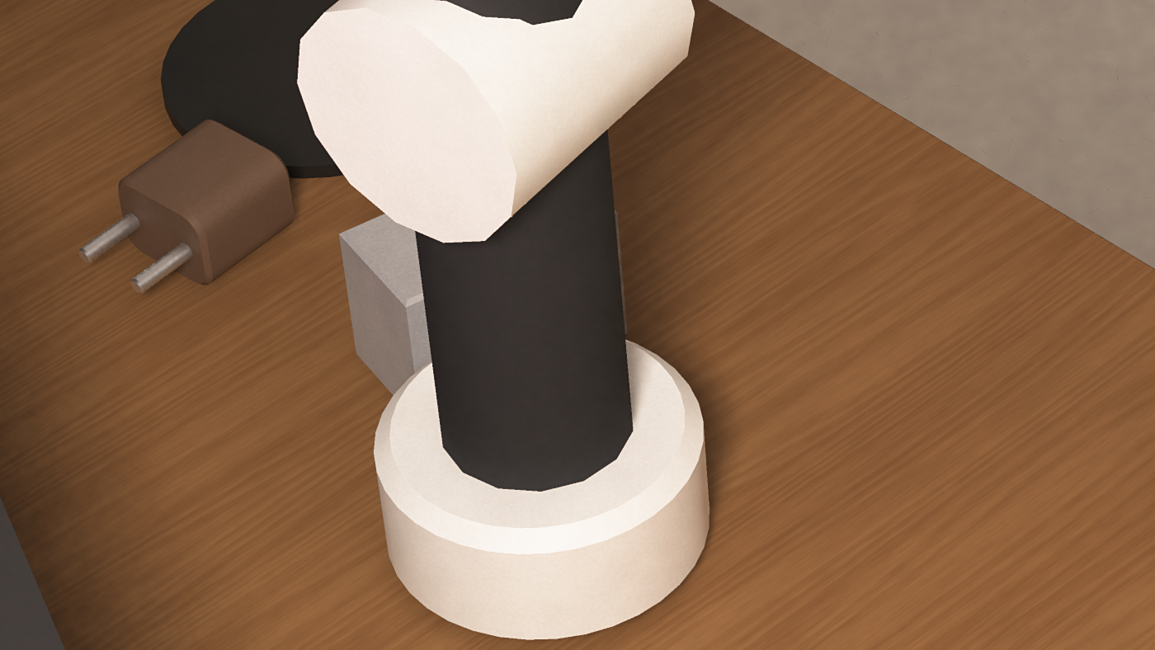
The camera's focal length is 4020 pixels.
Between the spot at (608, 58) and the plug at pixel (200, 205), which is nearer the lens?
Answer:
The spot at (608, 58).
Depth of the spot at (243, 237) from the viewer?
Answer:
Approximately 1003 mm.
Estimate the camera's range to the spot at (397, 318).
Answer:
Approximately 943 mm.
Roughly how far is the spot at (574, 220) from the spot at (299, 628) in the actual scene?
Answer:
Approximately 129 mm.
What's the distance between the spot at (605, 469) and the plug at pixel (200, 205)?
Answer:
Approximately 152 mm.
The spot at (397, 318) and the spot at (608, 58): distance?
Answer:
Approximately 142 mm.
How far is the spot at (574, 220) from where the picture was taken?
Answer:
Approximately 847 mm.
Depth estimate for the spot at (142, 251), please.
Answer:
Approximately 1016 mm.
